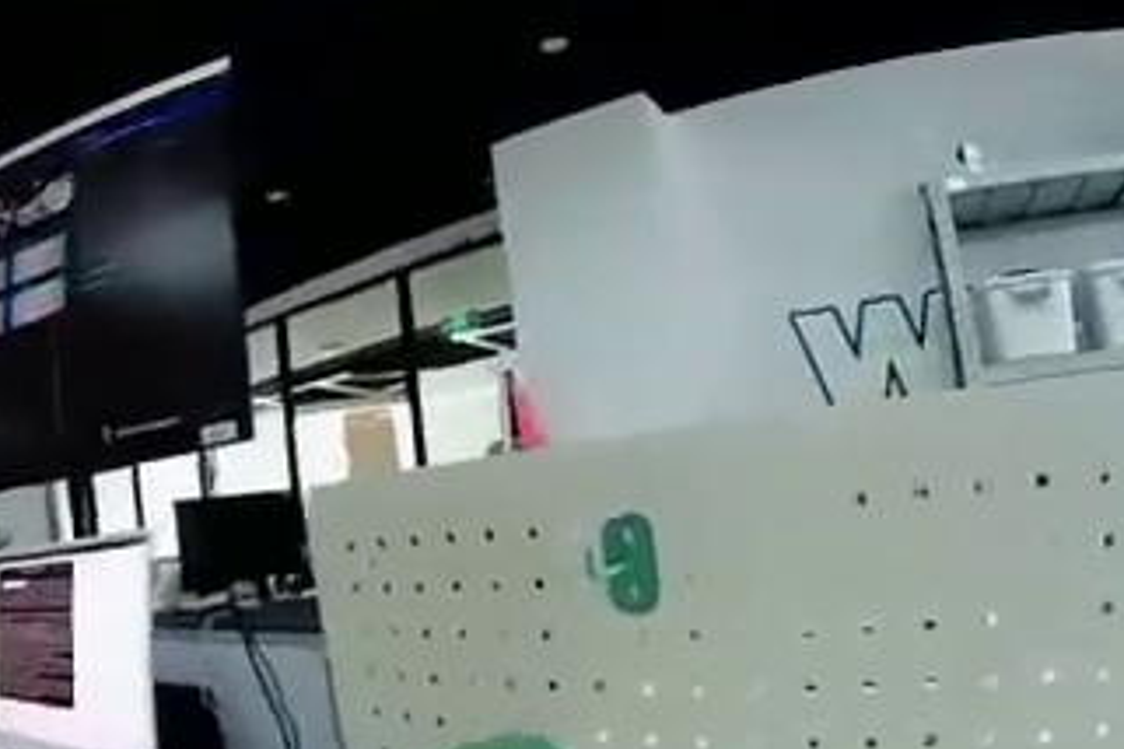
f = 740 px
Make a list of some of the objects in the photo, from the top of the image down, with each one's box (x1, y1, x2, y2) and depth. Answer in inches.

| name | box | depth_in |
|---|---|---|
| white storage bin | [980, 270, 1078, 364] | 66.5 |
| small black monitor | [175, 490, 312, 595] | 111.6 |

